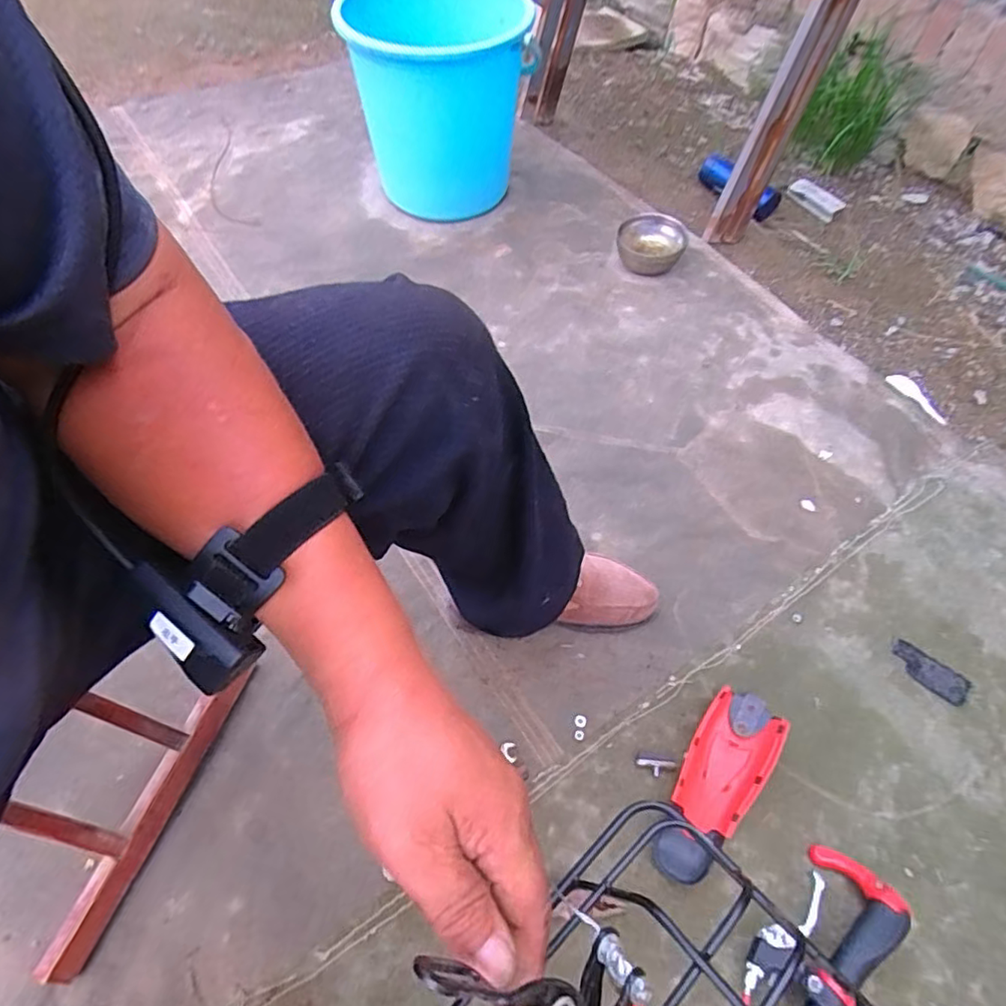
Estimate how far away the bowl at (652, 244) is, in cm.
113.6
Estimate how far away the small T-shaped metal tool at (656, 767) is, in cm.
64.0
